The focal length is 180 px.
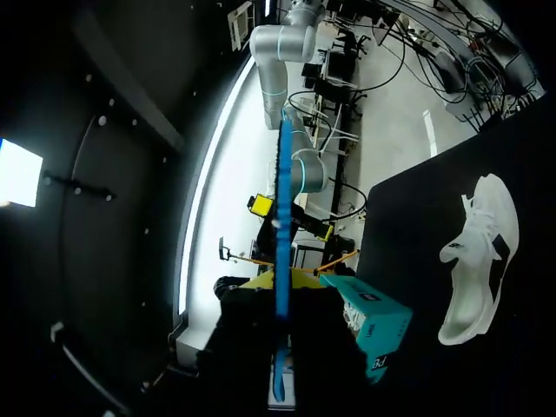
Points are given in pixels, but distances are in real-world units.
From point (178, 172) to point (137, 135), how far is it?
1111mm

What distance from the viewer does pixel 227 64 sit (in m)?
3.272

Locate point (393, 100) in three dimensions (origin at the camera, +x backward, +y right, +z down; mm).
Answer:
(-1774, 1398, -1312)

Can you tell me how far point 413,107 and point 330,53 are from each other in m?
3.193

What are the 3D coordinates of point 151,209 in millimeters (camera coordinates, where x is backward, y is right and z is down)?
(-2748, -2465, 139)

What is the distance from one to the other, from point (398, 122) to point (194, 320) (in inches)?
192.19

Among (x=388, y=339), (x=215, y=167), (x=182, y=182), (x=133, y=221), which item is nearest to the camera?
(x=388, y=339)

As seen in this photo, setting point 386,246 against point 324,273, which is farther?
point 324,273

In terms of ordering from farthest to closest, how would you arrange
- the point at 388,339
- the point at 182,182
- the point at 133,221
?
the point at 182,182, the point at 133,221, the point at 388,339

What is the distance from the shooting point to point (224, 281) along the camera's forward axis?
7.594 ft

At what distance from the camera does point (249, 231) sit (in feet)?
10.361

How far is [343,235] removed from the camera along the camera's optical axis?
2795 mm

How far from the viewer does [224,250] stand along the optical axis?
234.8 centimetres

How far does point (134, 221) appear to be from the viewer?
2.262 meters

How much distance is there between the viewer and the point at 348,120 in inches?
134.50

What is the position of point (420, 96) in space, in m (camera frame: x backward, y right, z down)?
(-1.220, 1.377, -1.065)

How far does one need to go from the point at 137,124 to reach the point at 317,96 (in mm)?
3409

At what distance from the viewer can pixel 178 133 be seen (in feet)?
8.770

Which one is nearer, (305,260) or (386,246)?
(386,246)

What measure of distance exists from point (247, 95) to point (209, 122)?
1.120 m

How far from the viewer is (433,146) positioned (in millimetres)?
1100

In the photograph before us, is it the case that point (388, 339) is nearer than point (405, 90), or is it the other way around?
point (388, 339)

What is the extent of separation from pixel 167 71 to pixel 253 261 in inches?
130.36
